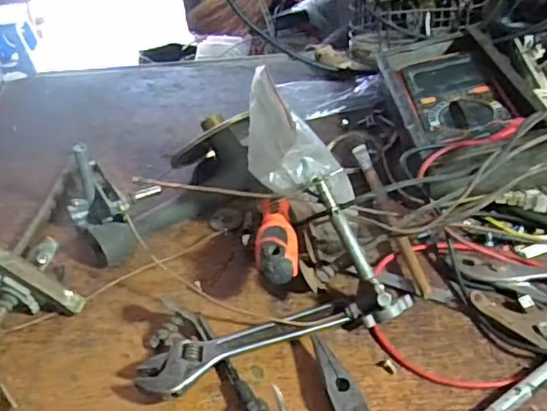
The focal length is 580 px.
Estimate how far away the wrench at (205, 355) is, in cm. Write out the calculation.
Edges: (139, 388), (338, 303)
Real span parallel to the image plane ≈ 13.6 cm
Span in the image = √((338 - 139)² + (388 - 303)²) = 216 px
Distance = focal length × real span / span in the image = 580 × 13.6 / 216 = 36.5 cm
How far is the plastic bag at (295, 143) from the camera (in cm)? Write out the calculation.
Edges: (255, 68), (353, 199)
Real span parallel to the image plane ≈ 11.6 cm
Span in the image = √((353 - 255)² + (199 - 68)²) = 164 px
Distance = focal length × real span / span in the image = 580 × 11.6 / 164 = 41.0 cm
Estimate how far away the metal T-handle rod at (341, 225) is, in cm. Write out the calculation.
Edges: (313, 178), (410, 307)
Real span parallel to the image plane ≈ 10.5 cm
Span in the image = √((410 - 313)² + (307 - 178)²) = 161 px
Distance = focal length × real span / span in the image = 580 × 10.5 / 161 = 37.8 cm
